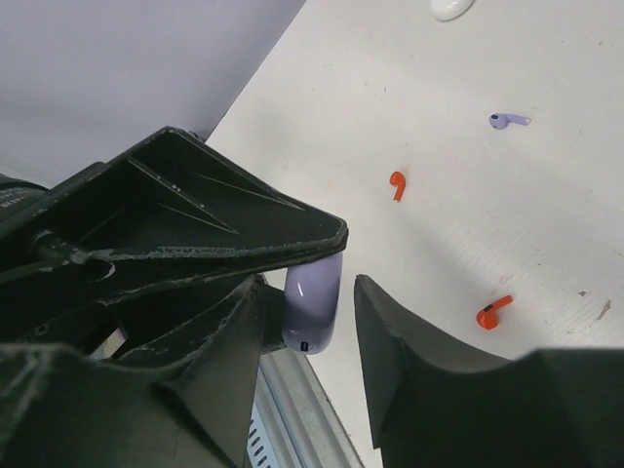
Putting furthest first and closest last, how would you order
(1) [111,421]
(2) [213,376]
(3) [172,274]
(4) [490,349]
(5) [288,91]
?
(5) [288,91], (4) [490,349], (3) [172,274], (2) [213,376], (1) [111,421]

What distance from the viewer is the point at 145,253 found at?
0.109 metres

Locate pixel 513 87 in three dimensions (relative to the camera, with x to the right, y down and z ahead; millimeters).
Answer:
(186, -139, 350)

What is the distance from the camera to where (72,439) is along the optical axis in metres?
0.035

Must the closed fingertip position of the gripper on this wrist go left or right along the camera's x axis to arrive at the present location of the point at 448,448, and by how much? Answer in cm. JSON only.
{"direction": "right", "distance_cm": 2.2}

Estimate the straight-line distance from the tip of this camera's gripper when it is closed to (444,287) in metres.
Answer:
0.224

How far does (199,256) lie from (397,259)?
286 mm

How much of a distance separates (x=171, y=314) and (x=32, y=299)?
76 millimetres

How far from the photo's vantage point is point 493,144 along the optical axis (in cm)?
34.6

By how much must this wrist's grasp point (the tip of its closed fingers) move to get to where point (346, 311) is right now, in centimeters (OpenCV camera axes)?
(3.6, 6.1, 24.7)

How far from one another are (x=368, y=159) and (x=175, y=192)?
33.6 cm

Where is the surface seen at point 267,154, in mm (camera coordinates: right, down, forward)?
(-69, -123, 568)

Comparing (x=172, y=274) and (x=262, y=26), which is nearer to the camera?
(x=172, y=274)

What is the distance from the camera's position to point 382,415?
0.089 m

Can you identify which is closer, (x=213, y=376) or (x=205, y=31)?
(x=213, y=376)

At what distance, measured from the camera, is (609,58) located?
0.305 metres

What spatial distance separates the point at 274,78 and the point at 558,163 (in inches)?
17.89

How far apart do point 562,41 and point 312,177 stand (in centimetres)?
28.8

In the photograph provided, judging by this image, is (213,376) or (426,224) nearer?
(213,376)

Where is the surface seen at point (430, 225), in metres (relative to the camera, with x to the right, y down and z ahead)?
(0.112, -0.010, 0.364)

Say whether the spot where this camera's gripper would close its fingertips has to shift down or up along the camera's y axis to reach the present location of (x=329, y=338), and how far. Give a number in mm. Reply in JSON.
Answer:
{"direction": "down", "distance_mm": 20}

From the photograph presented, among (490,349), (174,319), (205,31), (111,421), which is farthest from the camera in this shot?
(205,31)

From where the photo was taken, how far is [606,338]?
255mm

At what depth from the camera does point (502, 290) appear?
30.6cm

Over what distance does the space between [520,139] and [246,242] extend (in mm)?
304

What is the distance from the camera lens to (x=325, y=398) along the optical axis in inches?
15.13

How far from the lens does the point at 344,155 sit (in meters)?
0.465
